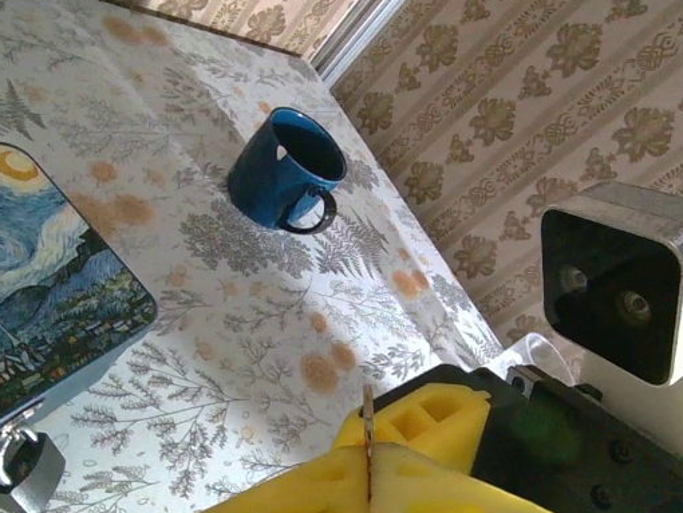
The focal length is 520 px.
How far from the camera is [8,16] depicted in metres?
0.458

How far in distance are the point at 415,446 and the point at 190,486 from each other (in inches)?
9.09

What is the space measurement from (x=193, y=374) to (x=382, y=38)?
25.58 inches

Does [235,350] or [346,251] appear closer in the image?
[235,350]

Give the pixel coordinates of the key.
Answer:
(367, 421)

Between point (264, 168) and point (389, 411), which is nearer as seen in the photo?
point (389, 411)

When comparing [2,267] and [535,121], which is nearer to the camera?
[2,267]

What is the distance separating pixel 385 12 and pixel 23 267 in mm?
706

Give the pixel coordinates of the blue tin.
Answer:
(8, 294)

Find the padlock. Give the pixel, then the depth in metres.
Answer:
(19,468), 0.246 metres

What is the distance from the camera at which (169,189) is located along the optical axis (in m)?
0.463

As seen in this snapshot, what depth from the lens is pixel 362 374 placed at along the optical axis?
0.485m

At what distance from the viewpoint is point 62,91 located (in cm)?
44.7

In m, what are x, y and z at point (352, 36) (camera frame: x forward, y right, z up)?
(0.826, 0.018, 0.341)

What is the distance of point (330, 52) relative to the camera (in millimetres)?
849

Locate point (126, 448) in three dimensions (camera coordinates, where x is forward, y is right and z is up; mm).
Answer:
(308, -128, -114)

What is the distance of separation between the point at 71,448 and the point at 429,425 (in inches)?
9.18

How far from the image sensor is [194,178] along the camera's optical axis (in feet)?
1.618

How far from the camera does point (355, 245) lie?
0.610 m

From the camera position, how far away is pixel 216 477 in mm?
333
